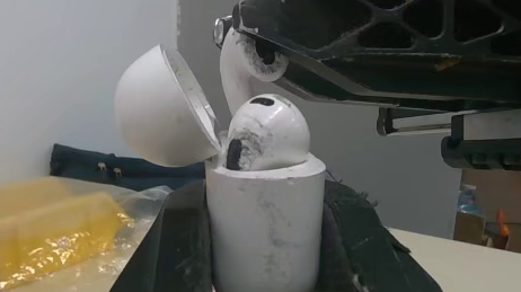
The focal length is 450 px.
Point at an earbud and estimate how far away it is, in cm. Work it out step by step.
Pixel: (268, 134)
Endpoints: (228, 133), (308, 133)
Size in pixels = 308 - 228 = 80 px
Real size: about 1.3 cm
Distance from the camera = focal length * real size / size in pixels = 450 * 1.3 / 80 = 7.3 cm
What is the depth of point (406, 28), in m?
0.076
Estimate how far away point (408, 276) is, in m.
0.064
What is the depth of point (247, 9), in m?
0.077
